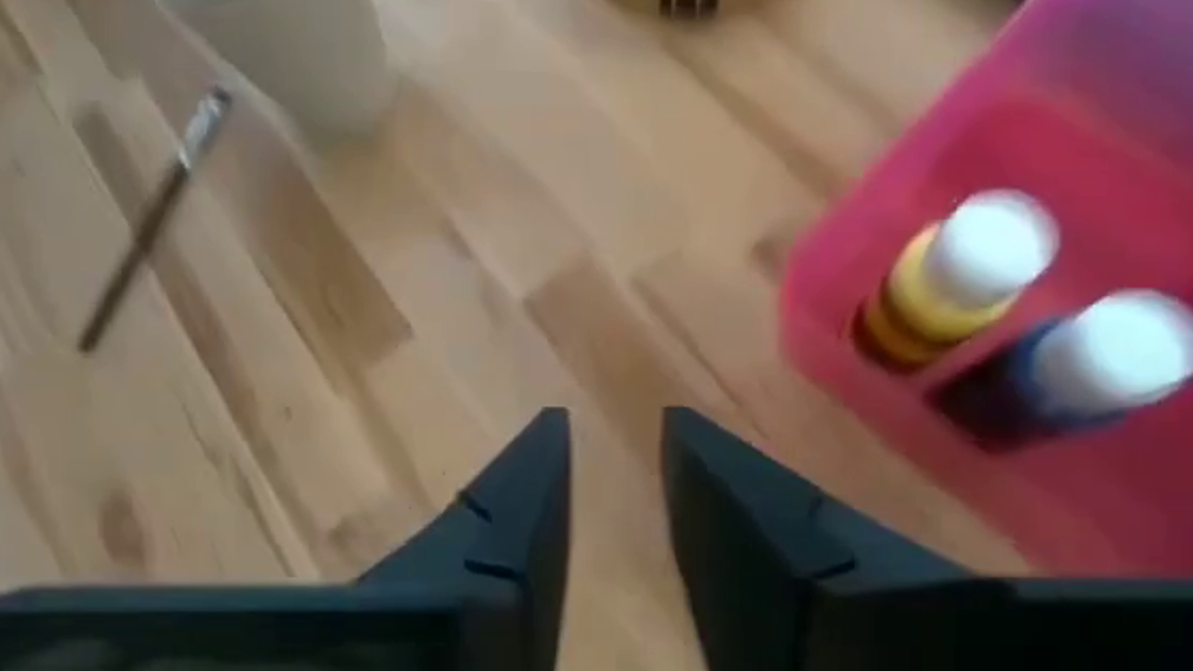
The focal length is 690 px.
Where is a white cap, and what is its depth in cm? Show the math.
Position in the image: (989, 256)
Edges: (955, 213), (1023, 287)
Span in the image = √((1023 − 955)² + (287 − 213)²) = 100 px
Actual span ≈ 2.7 cm
Depth = focal length × actual span / span in the image = 690 × 2.7 / 100 = 18.6 cm
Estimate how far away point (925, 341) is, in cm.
22.0
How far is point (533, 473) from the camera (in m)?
0.079
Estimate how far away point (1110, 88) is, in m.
0.296
